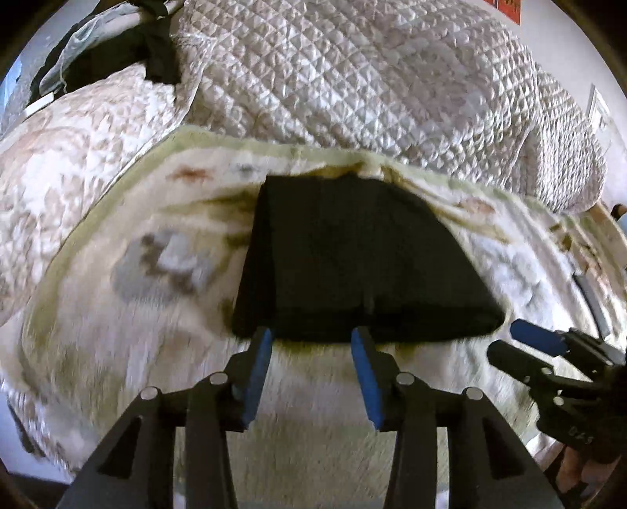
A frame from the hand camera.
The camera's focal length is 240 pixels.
Measured from the camera, point 484,219 is 33 cm away.
The camera depth at point 365,323 is 15 cm.
Between point 446,327 and point 365,227, the lens is nearest to point 446,327.
Judging by eye, point 199,218 is 22 cm from the camera.
Point 427,318 sits 15 cm from the camera.
The camera sees point 315,316 at a depth of 14 cm.
